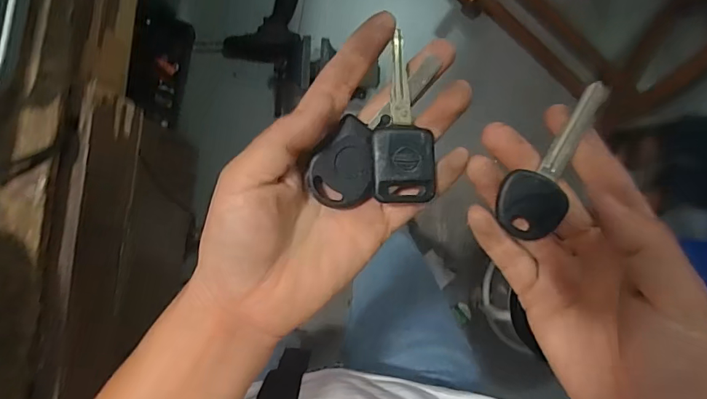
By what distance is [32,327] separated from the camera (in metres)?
0.425

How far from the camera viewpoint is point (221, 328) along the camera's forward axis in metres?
0.208

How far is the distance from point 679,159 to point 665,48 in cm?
30.6

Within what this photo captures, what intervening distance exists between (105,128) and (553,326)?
0.455m

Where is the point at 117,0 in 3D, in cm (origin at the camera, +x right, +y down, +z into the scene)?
(-25.7, -21.6, 51.7)

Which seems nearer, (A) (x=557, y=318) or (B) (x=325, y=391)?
(A) (x=557, y=318)

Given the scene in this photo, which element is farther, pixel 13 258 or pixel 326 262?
pixel 13 258

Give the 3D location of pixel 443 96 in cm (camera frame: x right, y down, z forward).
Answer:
(4.0, -4.6, 20.6)

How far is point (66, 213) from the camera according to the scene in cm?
44.4

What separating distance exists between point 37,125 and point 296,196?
0.328 m

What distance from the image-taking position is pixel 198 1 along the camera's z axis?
1161 mm

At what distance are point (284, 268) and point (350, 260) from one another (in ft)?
0.101

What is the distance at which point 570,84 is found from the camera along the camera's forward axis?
125.0 cm

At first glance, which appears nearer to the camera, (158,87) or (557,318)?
(557,318)

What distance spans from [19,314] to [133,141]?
0.708ft

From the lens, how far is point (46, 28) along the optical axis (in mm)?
418

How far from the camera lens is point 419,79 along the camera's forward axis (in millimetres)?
210

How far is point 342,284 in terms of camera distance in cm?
21.8

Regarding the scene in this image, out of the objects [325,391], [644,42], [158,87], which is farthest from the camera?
[644,42]

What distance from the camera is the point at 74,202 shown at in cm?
44.5

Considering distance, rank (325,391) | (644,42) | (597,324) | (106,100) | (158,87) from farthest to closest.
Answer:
(644,42)
(158,87)
(106,100)
(325,391)
(597,324)

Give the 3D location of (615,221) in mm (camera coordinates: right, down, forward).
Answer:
(105, 9, 182)

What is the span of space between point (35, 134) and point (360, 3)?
3.196ft
